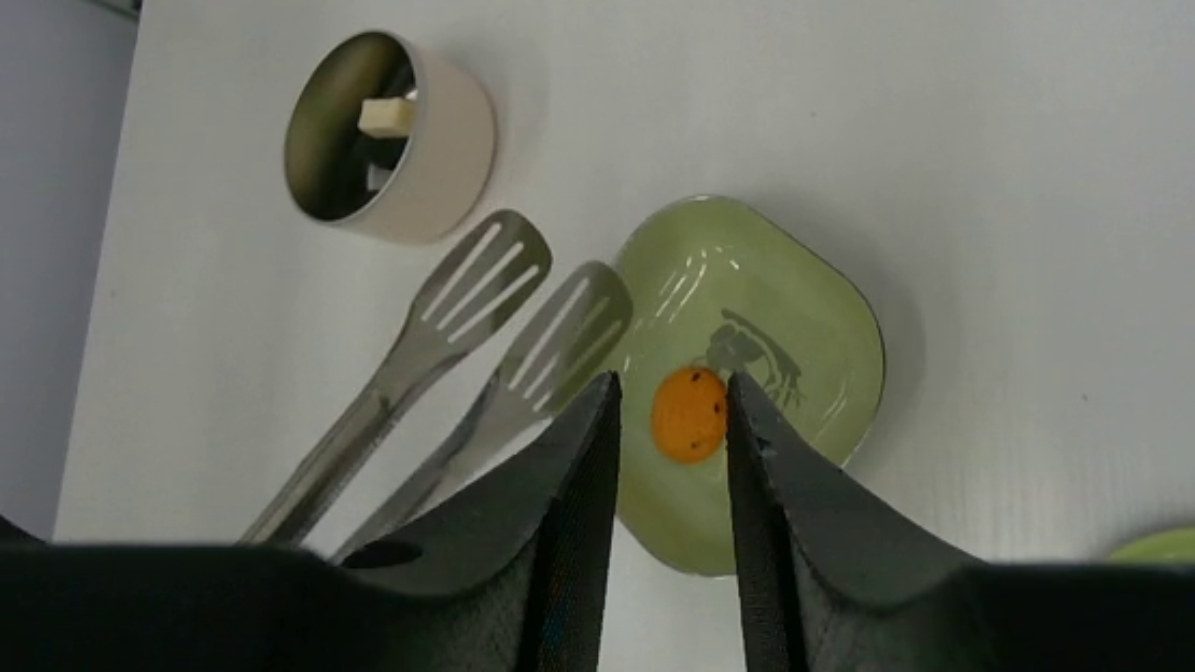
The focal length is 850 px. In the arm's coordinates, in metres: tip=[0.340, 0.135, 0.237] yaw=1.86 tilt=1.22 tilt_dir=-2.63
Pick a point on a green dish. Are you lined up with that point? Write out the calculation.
Green dish: pixel (1189, 543)
Spot straight below the gripper: (960, 459)
Gap right in the picture ≈ 0.076 m
Gap up in the picture ≈ -0.031 m
Picture right, in the arm's axes = (cos(yaw), sin(yaw)) = (cos(1.86), sin(1.86)) = (-0.285, 0.958)
Picture up, in the arm's axes = (-sin(yaw), cos(yaw)) = (-0.958, -0.285)
Move = gap right × picture right + gap up × picture up = 0.076 × (-0.285, 0.958) + (-0.031) × (-0.958, -0.285) = (0.008, 0.082) m
Goal = tip + move = (0.340, 0.135) + (0.008, 0.082) = (0.348, 0.217) m
Distance to move = √(0.008² + 0.082²) = 0.082 m
Lined up (within 0.02 m)? 0.082 ≥ 0.02, so no
